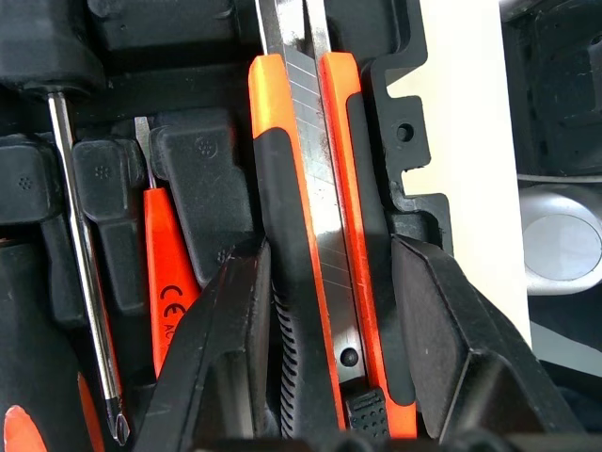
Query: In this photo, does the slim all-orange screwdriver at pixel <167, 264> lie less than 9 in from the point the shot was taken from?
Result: Yep
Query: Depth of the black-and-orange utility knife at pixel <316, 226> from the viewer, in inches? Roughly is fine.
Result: 4 in
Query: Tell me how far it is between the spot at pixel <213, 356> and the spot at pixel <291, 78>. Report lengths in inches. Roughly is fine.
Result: 3 in
